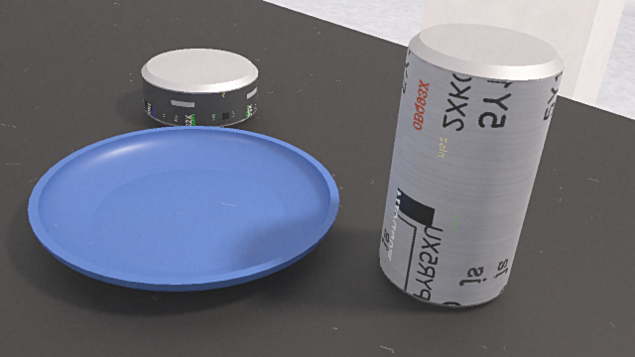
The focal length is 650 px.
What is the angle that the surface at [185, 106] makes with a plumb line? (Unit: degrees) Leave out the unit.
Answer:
0
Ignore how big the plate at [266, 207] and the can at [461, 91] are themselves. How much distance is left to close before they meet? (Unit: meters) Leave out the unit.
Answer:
0.026
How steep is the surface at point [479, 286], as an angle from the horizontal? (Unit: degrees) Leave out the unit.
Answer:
90
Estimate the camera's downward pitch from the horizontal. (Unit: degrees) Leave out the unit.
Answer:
29
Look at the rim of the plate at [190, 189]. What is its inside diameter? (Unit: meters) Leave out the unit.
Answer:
0.155
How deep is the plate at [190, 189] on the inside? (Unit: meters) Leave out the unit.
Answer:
0.016
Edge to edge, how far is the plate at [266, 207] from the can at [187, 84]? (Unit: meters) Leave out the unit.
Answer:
0.027
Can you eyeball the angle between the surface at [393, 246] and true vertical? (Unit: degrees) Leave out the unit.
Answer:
0
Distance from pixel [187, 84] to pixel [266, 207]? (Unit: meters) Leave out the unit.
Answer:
0.123
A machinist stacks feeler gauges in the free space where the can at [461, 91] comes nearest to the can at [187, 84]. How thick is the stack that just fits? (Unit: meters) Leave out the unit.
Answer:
0.166
